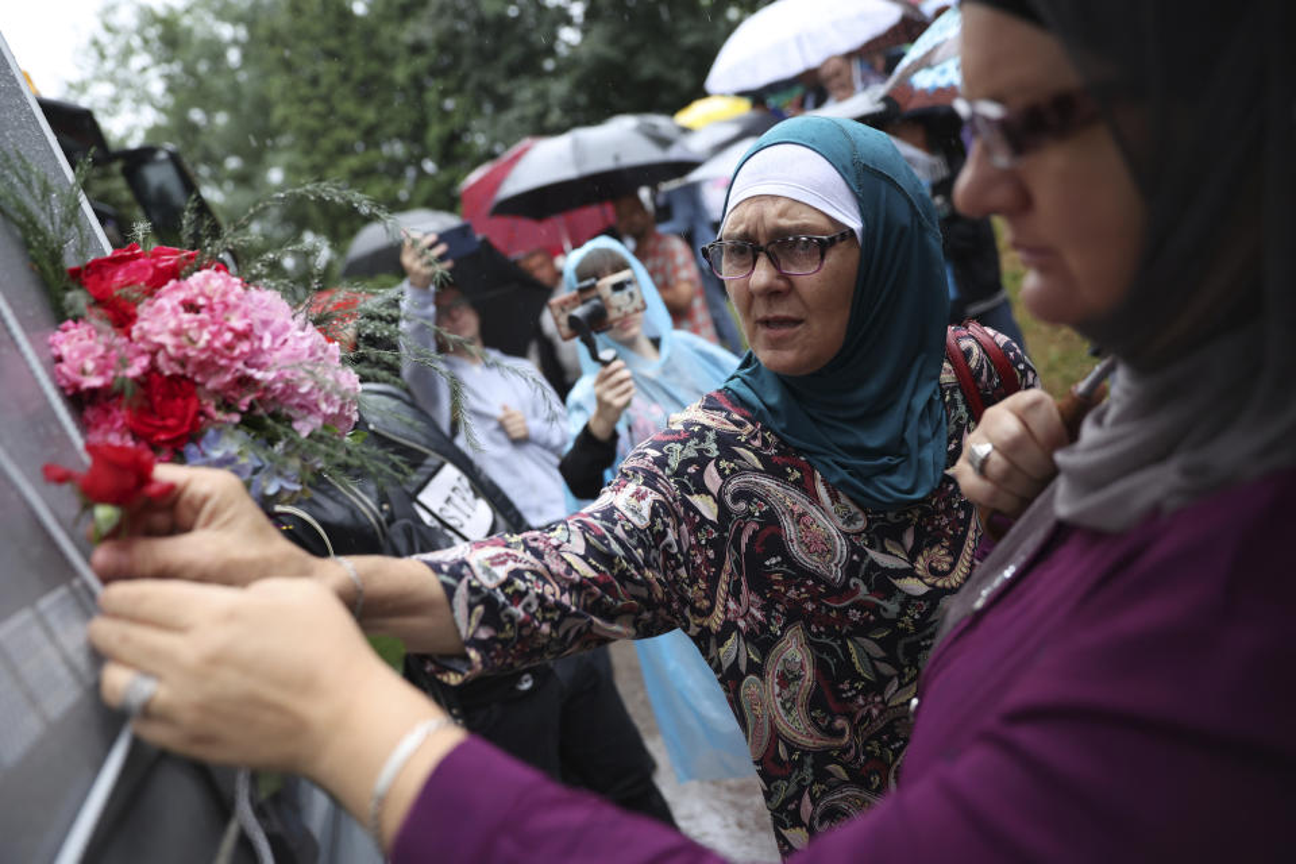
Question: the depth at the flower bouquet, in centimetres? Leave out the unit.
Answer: 116.5

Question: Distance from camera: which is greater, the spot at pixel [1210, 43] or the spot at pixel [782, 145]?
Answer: spot at pixel [782, 145]

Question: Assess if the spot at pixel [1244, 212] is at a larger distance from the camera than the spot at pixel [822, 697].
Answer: No.

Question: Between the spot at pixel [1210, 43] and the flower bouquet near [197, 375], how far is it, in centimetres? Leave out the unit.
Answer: 85.1

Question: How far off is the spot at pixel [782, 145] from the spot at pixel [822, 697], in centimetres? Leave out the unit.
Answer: 65.4

